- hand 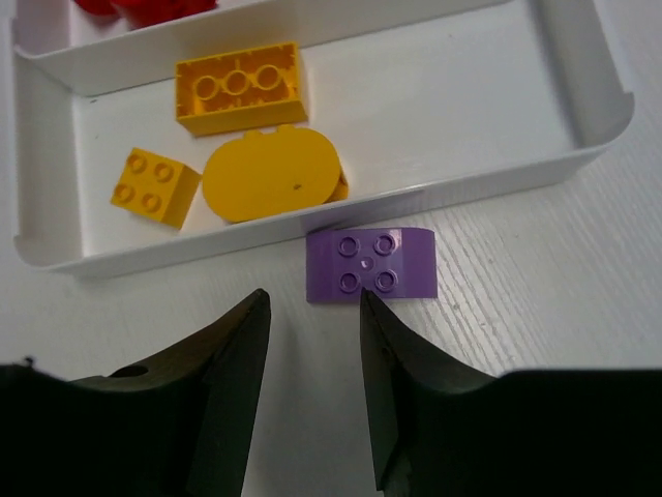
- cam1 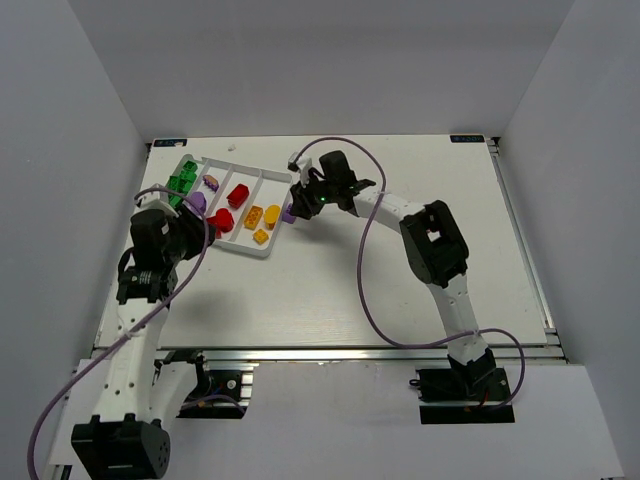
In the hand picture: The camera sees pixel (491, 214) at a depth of 19 cm.
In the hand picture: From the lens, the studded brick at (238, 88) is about 21 cm away.
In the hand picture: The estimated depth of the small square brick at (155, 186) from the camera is 20 cm.
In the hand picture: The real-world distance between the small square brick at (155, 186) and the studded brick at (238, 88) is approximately 7 cm.
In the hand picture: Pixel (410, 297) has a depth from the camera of 18 cm.
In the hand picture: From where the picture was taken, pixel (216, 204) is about 18 cm away.
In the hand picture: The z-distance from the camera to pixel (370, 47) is 21 cm.
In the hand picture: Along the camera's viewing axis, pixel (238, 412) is 10 cm out.
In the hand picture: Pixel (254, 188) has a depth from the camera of 18 cm.
